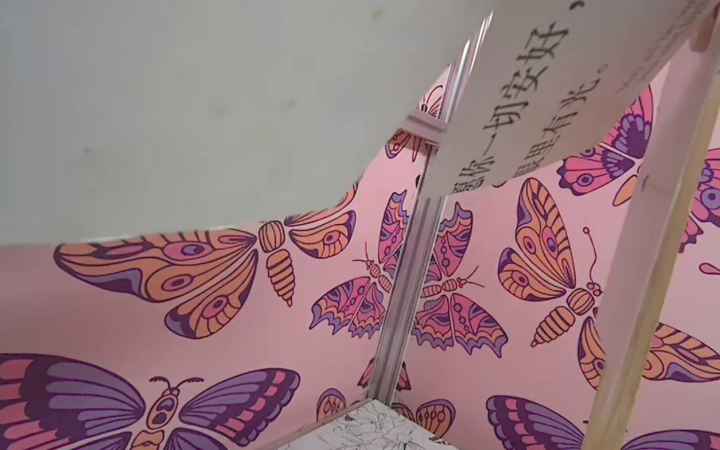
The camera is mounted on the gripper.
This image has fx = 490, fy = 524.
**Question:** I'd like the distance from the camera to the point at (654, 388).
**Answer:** Close to 0.601 meters.

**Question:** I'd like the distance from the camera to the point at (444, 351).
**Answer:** Close to 0.780 meters.

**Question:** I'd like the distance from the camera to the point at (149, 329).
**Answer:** Close to 0.461 meters.

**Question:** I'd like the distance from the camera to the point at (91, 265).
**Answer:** Close to 0.405 meters.

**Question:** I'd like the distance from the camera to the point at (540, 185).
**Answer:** Close to 0.692 meters.

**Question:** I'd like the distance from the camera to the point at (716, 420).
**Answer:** Close to 0.558 meters.

